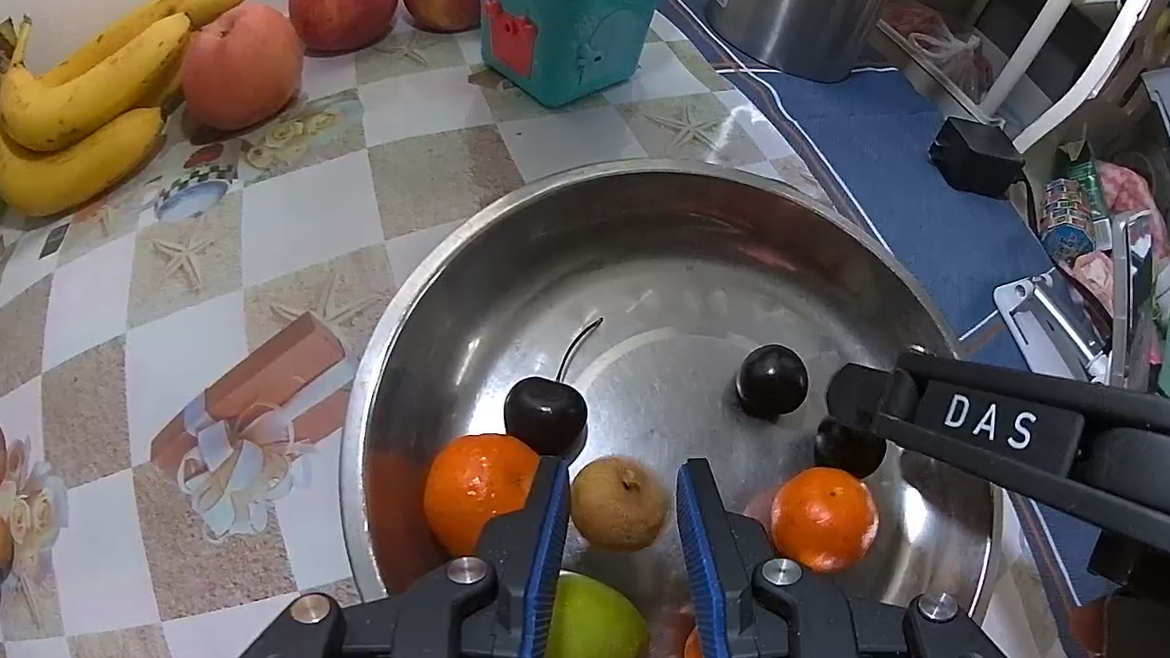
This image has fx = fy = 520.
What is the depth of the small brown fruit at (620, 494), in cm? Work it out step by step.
Real size ~ 2.5 cm
Edges: (620, 455), (620, 552)
Size in the image = 552 - 455 = 97 px
Depth = focal length * real size / size in the image = 520 * 2.5 / 97 = 13.4 cm
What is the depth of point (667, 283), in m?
0.213
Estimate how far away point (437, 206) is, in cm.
21.2
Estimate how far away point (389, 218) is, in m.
0.204
